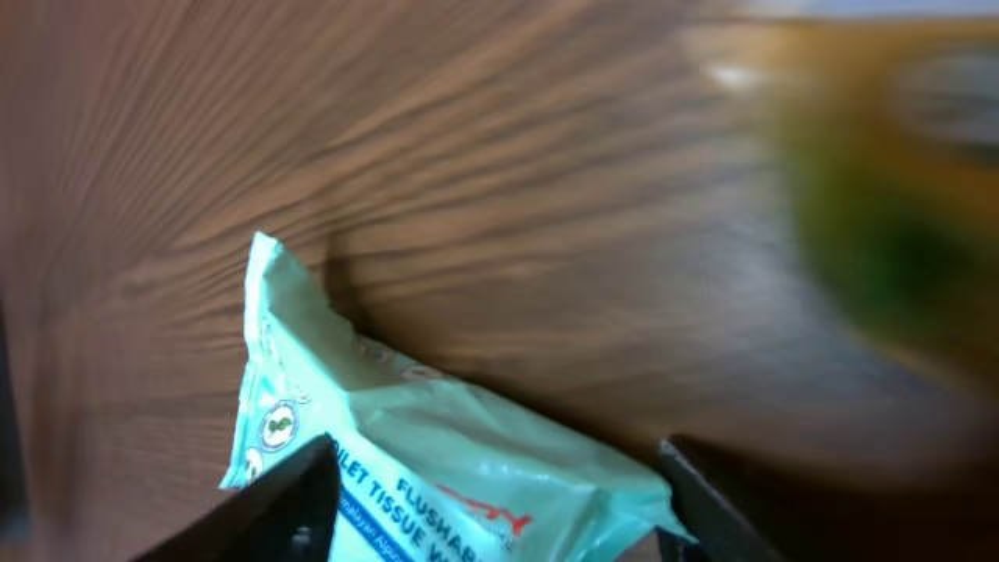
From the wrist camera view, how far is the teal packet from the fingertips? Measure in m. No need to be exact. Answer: 0.01
